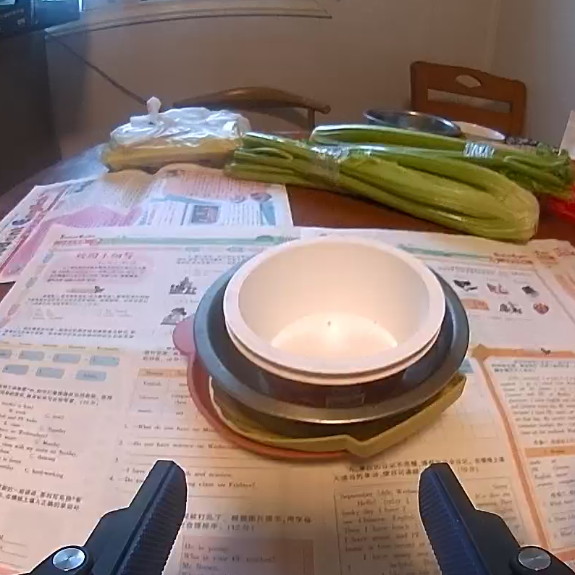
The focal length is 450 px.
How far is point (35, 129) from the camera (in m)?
1.02
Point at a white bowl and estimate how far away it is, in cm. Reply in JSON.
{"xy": [324, 306], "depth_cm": 26.4}
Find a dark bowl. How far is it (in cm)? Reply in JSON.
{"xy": [269, 395], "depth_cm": 19.5}
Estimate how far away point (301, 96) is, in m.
1.25
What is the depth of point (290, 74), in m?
1.25
